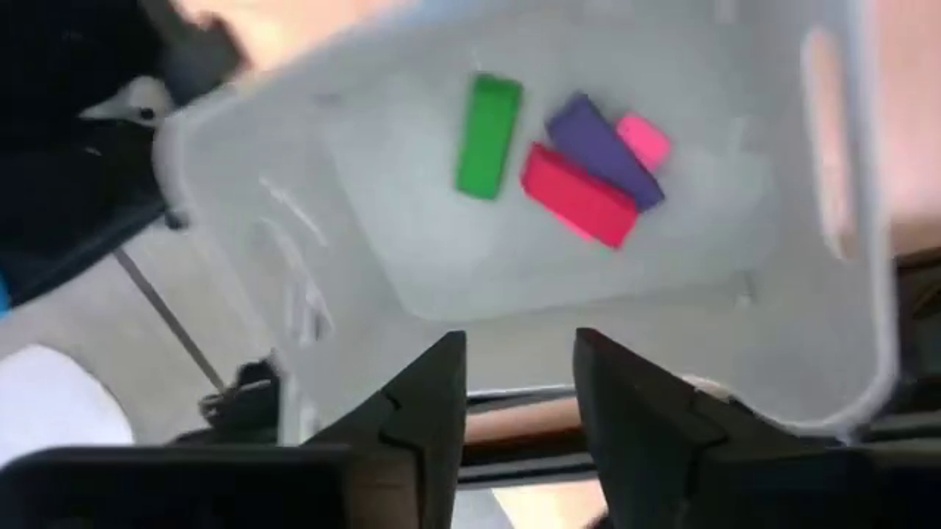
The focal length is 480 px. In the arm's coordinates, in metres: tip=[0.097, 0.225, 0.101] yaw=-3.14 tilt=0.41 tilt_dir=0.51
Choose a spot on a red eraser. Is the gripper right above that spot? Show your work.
Red eraser: at (590, 204)
Spot straight below the gripper: (585, 199)
Gap right in the image ≈ 0.002 m
Gap up in the image ≈ -0.002 m
Image right, in the arm's axes = (cos(yaw), sin(yaw)) = (cos(-3.14), sin(-3.14)) = (-1.000, -0.002)
Image up, in the arm's axes = (-sin(yaw), cos(yaw)) = (0.002, -1.000)
Move = gap right × image right + gap up × image up = 0.002 × (-1.000, -0.002) + (-0.002) × (0.002, -1.000) = (-0.002, 0.002) m
Target = tip + move = (0.097, 0.225) + (-0.002, 0.002) = (0.095, 0.227) m
Distance to move = √((-0.002)² + 0.002²) = 0.003 m
Lined up (within 0.02 m)? 0.003 < 0.02, so yes
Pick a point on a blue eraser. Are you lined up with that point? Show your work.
Blue eraser: at (585, 140)
Spot straight below the gripper: (585, 199)
Gap right in the image ≈ -0.004 m
Gap up in the image ≈ 0.020 m
Image right, in the arm's axes = (cos(yaw), sin(yaw)) = (cos(-3.14), sin(-3.14)) = (-1.000, -0.002)
Image up, in the arm's axes = (-sin(yaw), cos(yaw)) = (0.002, -1.000)
Move = gap right × image right + gap up × image up = -0.004 × (-1.000, -0.002) + 0.020 × (0.002, -1.000) = (0.004, -0.020) m
Target = tip + move = (0.097, 0.225) + (0.004, -0.020) = (0.101, 0.205) m
Distance to move = √(0.004² + (-0.020)²) = 0.02040 m
Lined up (within 0.02 m)? 0.02040 ≥ 0.02, so no
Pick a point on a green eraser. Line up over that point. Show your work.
Green eraser: at (494, 93)
Spot straight below the gripper: (585, 199)
Gap right in the image ≈ -0.042 m
Gap up in the image ≈ 0.033 m
Image right, in the arm's axes = (cos(yaw), sin(yaw)) = (cos(-3.14), sin(-3.14)) = (-1.000, -0.002)
Image up, in the arm's axes = (-sin(yaw), cos(yaw)) = (0.002, -1.000)
Move = gap right × image right + gap up × image up = -0.042 × (-1.000, -0.002) + 0.033 × (0.002, -1.000) = (0.042, -0.033) m
Target = tip + move = (0.097, 0.225) + (0.042, -0.033) = (0.139, 0.192) m
Distance to move = √(0.042² + (-0.033)²) = 0.053 m
Lined up before the move (within 0.02 m)? 0.053 ≥ 0.02, so no
